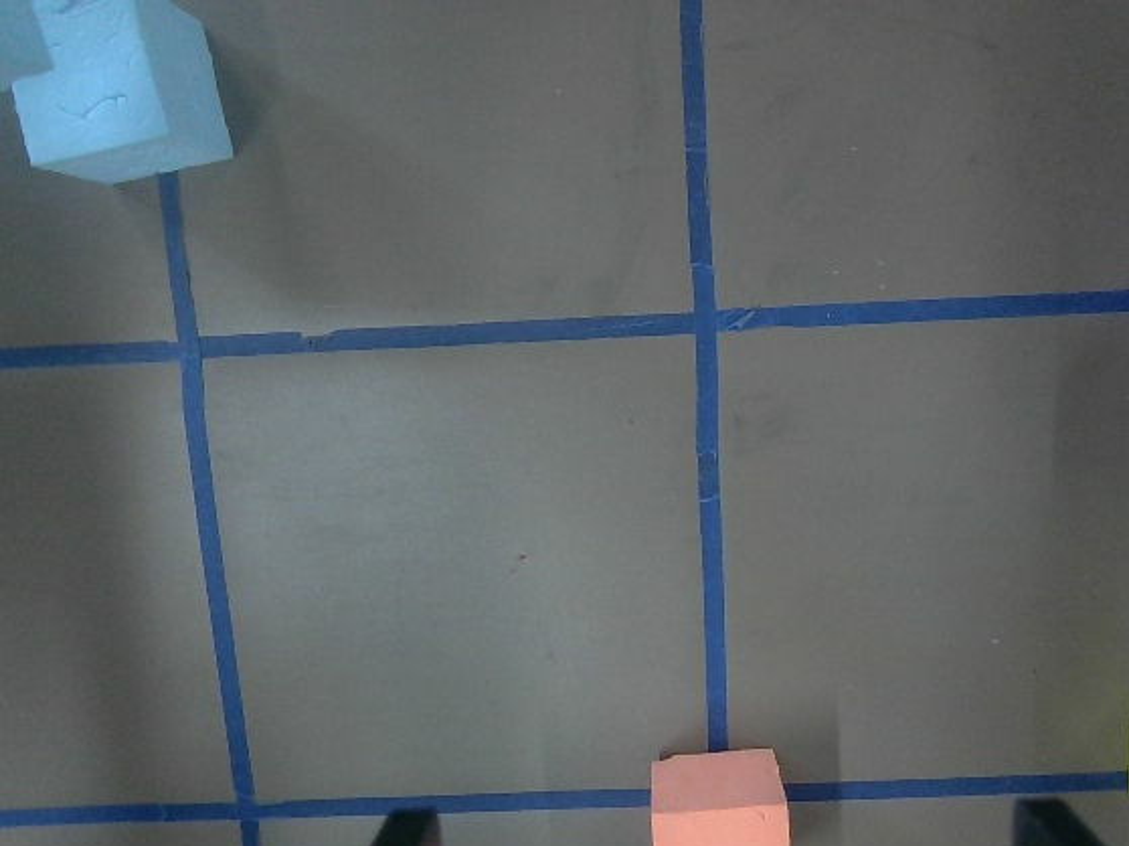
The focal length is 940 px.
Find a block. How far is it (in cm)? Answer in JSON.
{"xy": [721, 824], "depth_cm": 41.9}
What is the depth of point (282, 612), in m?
0.469
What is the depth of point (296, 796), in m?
0.487
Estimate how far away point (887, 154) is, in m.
0.424
